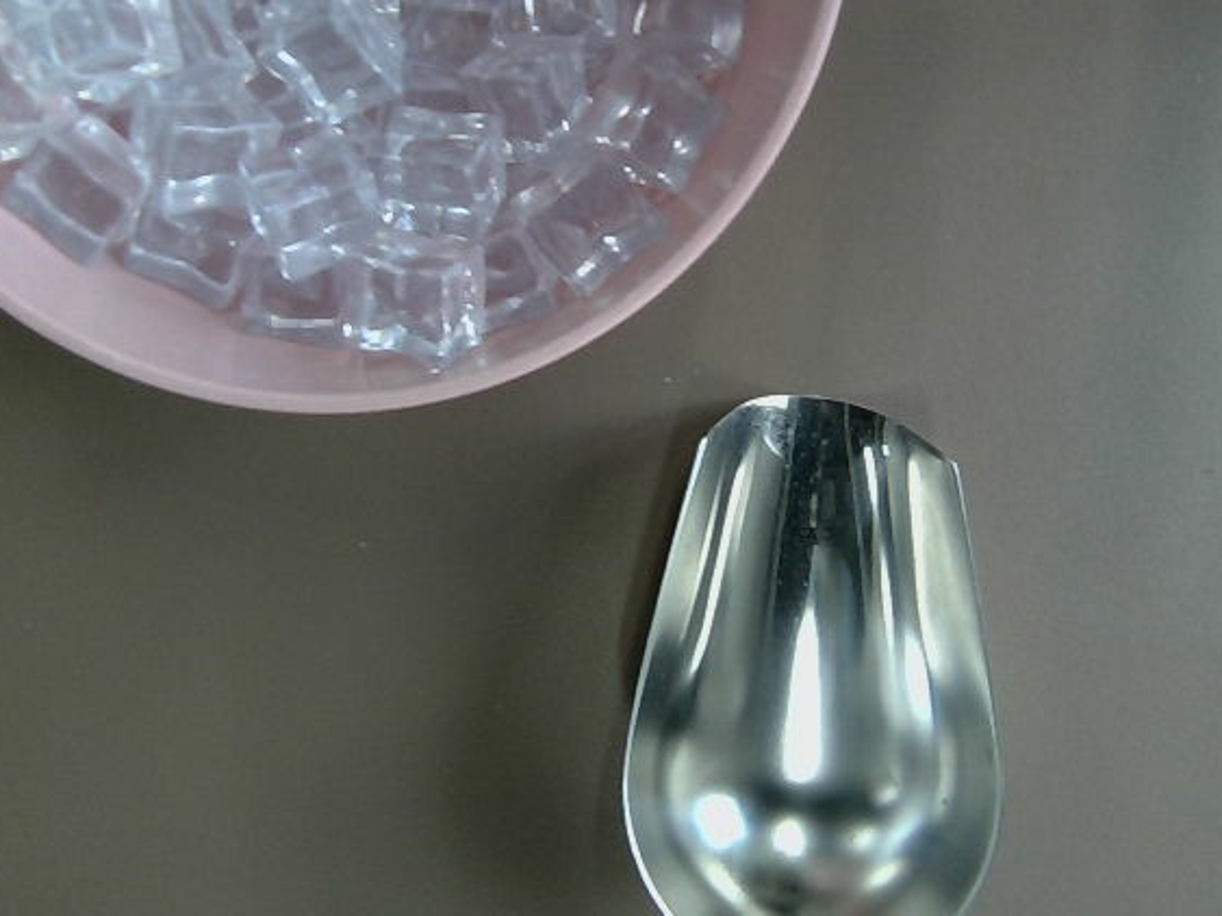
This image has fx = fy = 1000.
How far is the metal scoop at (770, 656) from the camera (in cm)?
26.8
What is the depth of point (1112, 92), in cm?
28.5
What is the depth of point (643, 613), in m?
0.295
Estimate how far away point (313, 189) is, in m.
0.218
